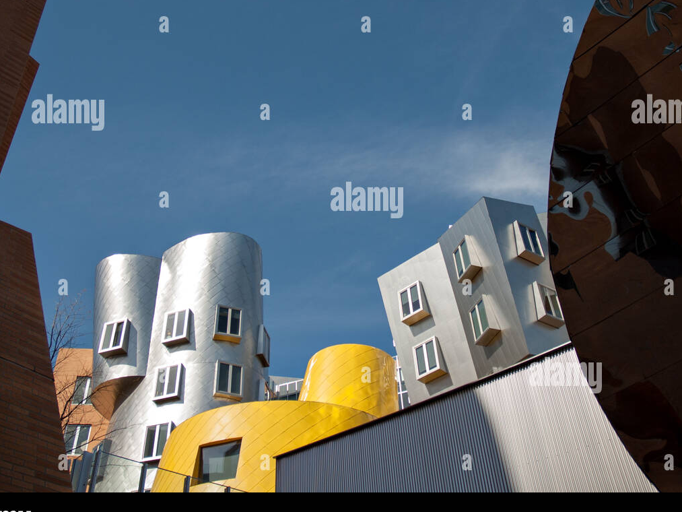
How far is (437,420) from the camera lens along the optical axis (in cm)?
1613

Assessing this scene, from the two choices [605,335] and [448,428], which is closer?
[605,335]

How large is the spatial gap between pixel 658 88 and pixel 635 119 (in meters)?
0.51

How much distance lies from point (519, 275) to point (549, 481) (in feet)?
46.8

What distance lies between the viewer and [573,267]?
9.61 m

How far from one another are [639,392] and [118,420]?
3053cm

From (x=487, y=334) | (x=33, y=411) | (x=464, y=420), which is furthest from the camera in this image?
(x=487, y=334)

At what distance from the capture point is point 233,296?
115ft

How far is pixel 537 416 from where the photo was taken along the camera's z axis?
14.4 meters

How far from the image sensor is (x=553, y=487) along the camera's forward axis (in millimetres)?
13650

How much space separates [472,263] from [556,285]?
61.1 feet

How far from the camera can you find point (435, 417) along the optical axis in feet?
53.2

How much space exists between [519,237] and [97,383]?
24.3 metres

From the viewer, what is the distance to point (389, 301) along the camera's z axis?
3376 centimetres

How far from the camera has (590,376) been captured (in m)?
9.75

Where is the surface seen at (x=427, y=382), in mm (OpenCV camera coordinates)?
(4210, 6082, 29987)

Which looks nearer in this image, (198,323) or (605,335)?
(605,335)

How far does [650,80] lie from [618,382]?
15.2ft

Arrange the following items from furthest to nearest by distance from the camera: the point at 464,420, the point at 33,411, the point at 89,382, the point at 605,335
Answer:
the point at 89,382, the point at 464,420, the point at 605,335, the point at 33,411

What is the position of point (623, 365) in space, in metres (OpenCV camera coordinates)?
(4.44, 1.72, 9.61)

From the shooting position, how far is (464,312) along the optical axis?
1160 inches

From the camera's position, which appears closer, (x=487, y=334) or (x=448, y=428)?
(x=448, y=428)

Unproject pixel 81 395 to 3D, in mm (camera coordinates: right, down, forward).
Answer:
(-16541, 8838, 40617)
